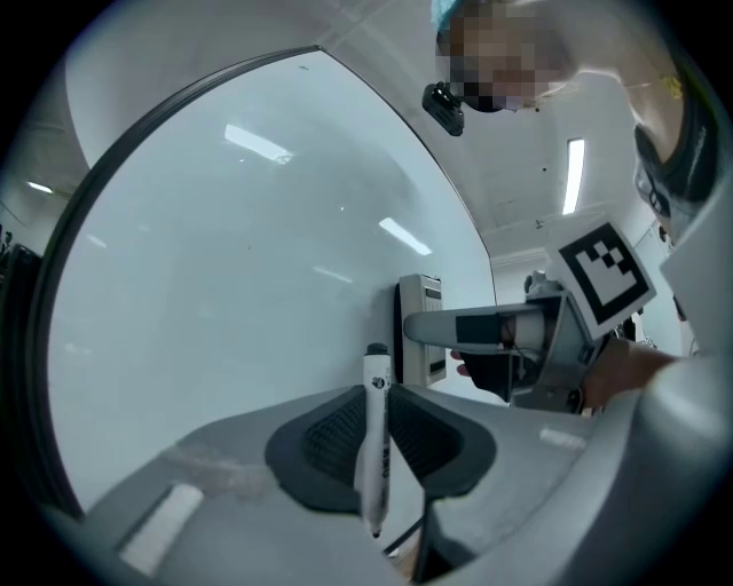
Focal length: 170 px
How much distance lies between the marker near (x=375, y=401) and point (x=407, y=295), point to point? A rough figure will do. 99 mm
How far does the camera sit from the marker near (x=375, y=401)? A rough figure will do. 100 mm
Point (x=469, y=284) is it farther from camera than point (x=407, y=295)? Yes
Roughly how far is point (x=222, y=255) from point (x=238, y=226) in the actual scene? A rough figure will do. 23 mm
